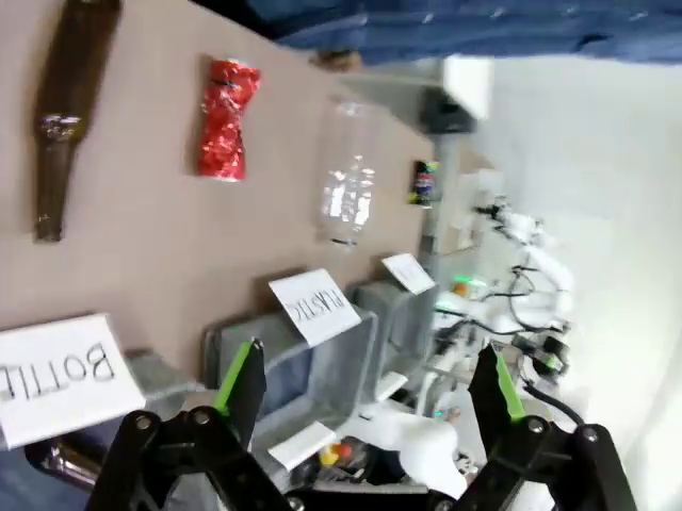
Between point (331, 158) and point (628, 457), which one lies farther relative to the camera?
point (628, 457)

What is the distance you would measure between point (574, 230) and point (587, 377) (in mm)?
1319

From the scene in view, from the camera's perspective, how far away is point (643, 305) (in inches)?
99.11

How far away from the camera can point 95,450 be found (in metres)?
0.302

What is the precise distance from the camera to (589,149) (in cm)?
261.2

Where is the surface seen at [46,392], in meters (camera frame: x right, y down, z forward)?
(-0.231, 0.103, 0.227)

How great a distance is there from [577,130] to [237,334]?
3.231 meters

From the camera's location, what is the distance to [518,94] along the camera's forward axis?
9.391 feet

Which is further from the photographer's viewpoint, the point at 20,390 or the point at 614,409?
the point at 614,409

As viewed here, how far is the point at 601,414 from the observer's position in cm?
278.8

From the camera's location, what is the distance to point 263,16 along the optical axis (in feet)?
1.488

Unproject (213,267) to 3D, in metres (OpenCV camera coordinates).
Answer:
(-0.153, 0.008, 0.445)

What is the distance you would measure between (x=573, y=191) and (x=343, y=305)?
9.760 ft

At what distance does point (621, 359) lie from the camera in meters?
2.660

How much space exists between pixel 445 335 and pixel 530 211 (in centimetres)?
152.1

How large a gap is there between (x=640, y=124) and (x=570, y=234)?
3.764 ft

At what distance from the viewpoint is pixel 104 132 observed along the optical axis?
28.8 cm

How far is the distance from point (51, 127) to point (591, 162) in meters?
3.377

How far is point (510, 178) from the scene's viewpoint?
3.044 meters

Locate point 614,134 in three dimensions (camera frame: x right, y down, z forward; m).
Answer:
(2.212, -1.026, 2.458)

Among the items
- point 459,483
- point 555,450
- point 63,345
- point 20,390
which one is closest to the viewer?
point 555,450

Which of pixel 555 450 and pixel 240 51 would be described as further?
pixel 240 51

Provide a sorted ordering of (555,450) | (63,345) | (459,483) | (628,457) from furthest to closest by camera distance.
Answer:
(628,457), (459,483), (63,345), (555,450)
